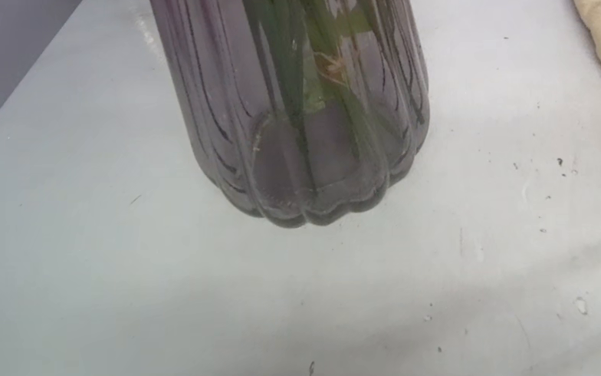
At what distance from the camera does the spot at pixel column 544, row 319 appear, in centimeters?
About 17.5 cm.
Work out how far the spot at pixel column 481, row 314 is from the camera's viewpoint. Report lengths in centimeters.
About 18.1 cm.
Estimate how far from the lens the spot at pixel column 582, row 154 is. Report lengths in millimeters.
About 209 mm.
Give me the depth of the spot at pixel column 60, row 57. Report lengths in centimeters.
About 33.4 cm.
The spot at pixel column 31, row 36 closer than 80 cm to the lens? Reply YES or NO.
YES.
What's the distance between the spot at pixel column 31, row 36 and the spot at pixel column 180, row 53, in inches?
About 8.9 in.
